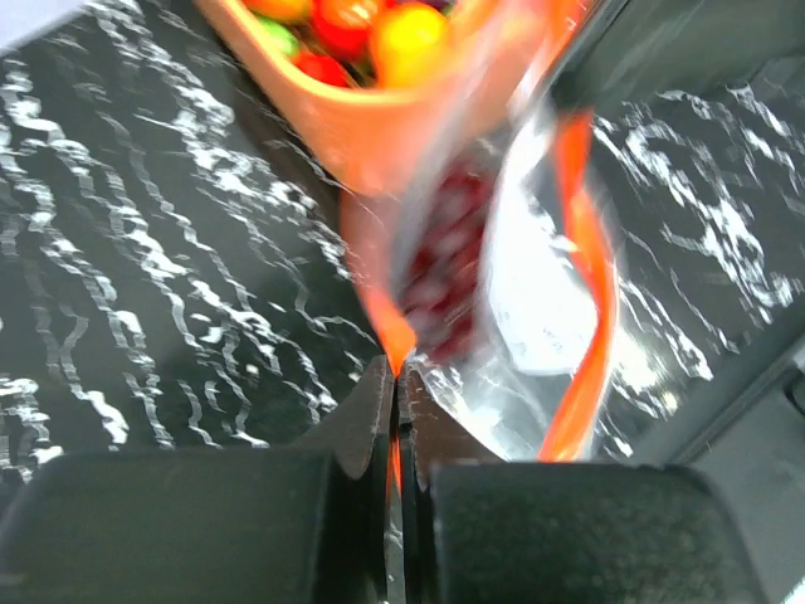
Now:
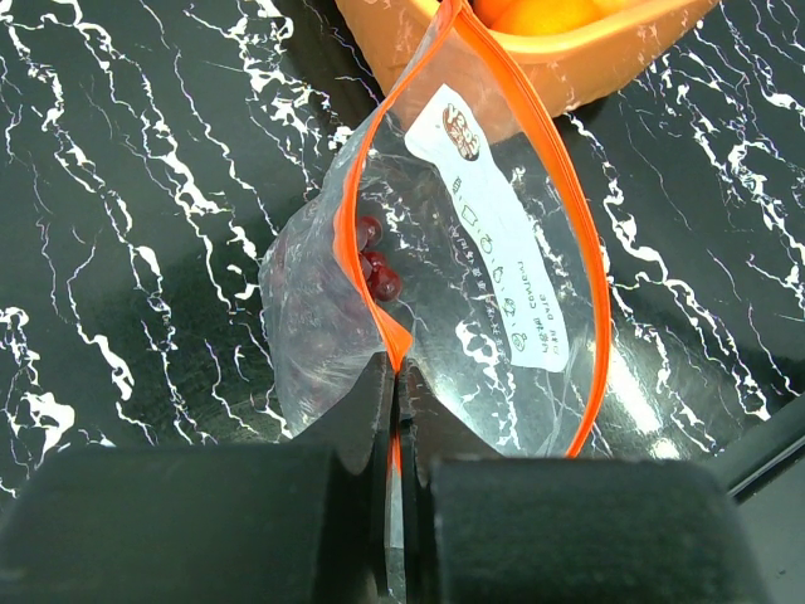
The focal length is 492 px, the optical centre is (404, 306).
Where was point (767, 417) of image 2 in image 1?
[711, 376]
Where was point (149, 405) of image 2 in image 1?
[142, 444]
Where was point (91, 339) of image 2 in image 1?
[86, 395]
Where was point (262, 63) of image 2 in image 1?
[209, 146]
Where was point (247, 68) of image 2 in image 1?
[197, 152]
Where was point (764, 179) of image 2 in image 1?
[667, 163]
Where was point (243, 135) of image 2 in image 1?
[199, 207]
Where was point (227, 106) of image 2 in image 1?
[183, 185]
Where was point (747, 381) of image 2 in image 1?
[686, 346]
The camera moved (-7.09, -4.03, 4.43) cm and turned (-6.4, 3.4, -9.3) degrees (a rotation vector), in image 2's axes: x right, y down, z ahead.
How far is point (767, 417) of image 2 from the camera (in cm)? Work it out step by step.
In image 1: (711, 376)
Lens distortion: small
Corrected for the turn = (711, 376) rotated by (6.4, -3.4, 9.3) degrees = (658, 363)
Disparity in x = 658 - 767 = -109 px
Pixels from centre = 658 - 404 = 254 px
Depth = (focal length * move right - pixels from centre * move ahead) / disparity = (492 * (-7.09) - 254 * 4.43) / (-109) = (-3488.28 - 1125.22) / (-109) = -4613.5 / (-109) = 42.3 cm
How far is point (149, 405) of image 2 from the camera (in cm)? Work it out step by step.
In image 1: (142, 444)
Lens distortion: small
Corrected for the turn = (142, 444) rotated by (6.4, -3.4, 9.3) degrees = (94, 344)
Disparity in y = 344 - 405 = -61 px
Pixels from centre = 344 - 306 = 38 px
Depth = (focal length * move down - pixels from centre * move ahead) / disparity = (492 * (-4.03) - 38 * 4.43) / (-61) = (-1982.76 - 168.34) / (-61) = -2151.1 / (-61) = 35.3 cm
